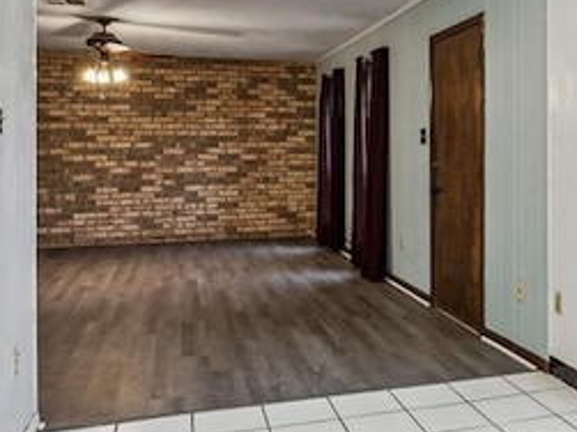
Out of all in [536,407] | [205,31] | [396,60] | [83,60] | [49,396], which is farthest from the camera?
[83,60]

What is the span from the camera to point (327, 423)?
327 cm

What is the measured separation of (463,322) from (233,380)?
167 cm

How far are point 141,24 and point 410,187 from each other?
3.14 m

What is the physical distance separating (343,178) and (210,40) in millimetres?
2108

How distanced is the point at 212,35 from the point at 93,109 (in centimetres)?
225

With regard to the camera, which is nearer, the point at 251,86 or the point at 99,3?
the point at 99,3

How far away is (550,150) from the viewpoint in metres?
3.57

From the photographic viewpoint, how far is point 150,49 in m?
8.74

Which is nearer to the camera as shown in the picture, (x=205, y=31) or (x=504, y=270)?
(x=504, y=270)

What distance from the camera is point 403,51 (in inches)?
234

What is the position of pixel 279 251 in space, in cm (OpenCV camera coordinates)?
(-5, 38, 842)

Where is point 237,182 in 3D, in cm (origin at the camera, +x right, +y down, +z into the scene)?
(-59, -46, 946)

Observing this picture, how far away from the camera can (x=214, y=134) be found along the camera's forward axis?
938cm

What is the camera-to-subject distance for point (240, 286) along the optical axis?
254 inches

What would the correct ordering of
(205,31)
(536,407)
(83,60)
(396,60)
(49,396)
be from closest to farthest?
(536,407) < (49,396) < (396,60) < (205,31) < (83,60)

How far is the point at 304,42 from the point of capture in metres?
7.83

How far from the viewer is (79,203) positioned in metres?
9.22

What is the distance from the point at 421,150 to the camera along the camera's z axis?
5624 millimetres

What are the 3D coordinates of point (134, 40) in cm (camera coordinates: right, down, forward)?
(-163, -196, 814)

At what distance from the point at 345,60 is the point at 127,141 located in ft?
9.62

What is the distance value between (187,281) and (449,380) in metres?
3.49

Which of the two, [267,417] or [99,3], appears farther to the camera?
[99,3]
